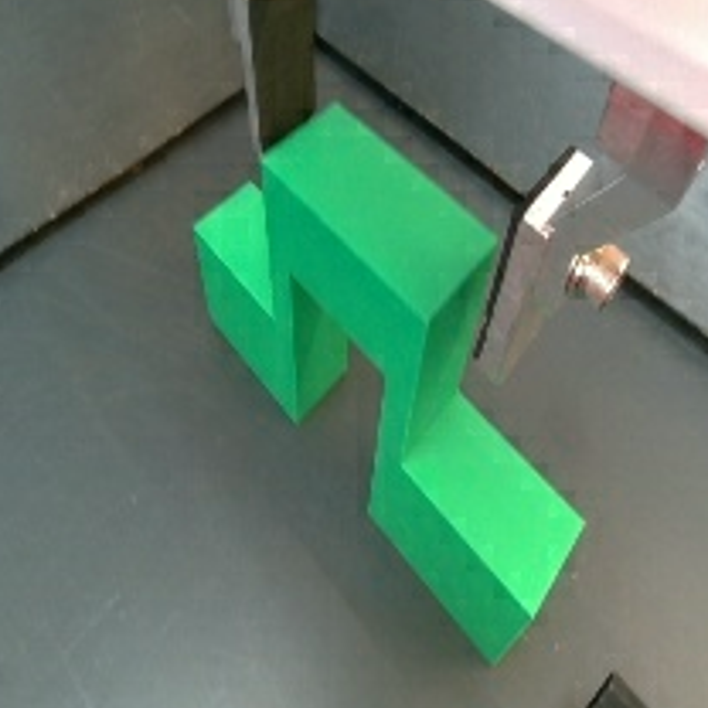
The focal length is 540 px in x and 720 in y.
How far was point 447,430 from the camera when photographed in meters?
0.177

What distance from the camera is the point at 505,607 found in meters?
0.161

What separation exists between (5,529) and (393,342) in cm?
16.1

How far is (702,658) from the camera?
0.193m

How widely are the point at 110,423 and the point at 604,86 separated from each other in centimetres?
25.7

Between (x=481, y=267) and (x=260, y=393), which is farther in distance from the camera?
(x=260, y=393)

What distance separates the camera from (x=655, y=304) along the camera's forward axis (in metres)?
0.267

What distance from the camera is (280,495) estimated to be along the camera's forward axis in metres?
0.211

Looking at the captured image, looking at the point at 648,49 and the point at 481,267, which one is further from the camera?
the point at 481,267

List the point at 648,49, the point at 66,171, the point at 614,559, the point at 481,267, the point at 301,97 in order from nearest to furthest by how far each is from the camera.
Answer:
1. the point at 648,49
2. the point at 481,267
3. the point at 301,97
4. the point at 614,559
5. the point at 66,171

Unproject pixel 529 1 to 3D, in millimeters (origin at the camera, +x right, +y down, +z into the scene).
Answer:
(23, -35, 70)

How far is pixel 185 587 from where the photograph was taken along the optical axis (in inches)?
7.61

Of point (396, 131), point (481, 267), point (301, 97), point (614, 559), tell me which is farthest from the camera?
point (396, 131)

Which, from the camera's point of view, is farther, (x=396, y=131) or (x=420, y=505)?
(x=396, y=131)

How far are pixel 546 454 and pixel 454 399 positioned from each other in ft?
0.220

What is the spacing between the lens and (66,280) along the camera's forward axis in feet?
0.828

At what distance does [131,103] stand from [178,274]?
8.3 centimetres

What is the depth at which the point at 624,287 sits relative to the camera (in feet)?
0.889

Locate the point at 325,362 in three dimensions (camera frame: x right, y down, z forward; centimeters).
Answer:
(-1.2, 0.2, 21.7)

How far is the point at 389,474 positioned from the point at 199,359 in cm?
10.3

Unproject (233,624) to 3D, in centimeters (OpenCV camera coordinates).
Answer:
(-4.2, 7.1, 18.8)

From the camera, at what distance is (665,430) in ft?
0.768
